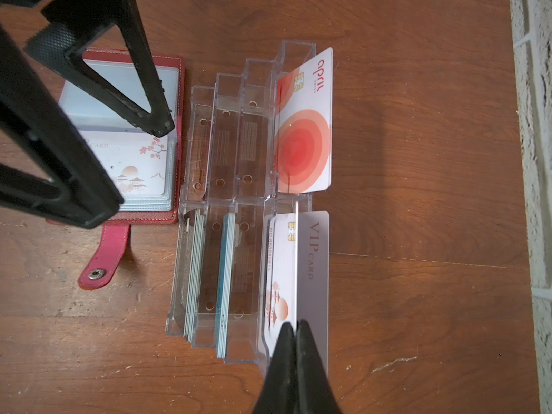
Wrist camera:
- If the arm reached for the image centre instead of the blossom-printed white card at (132, 154), which way would it need to shift to reach the blossom-printed white card at (132, 154), right or left?
= left
- Which side of the photo is the red card holder at (97, 273) on, left or right?
= left
- Suppose a light puff of air blows the blossom-printed white card at (132, 154) slightly toward the camera's right. Do the blossom-printed white card at (132, 154) and the red VIP card at (304, 92) end up further apart or closer together?
= closer together
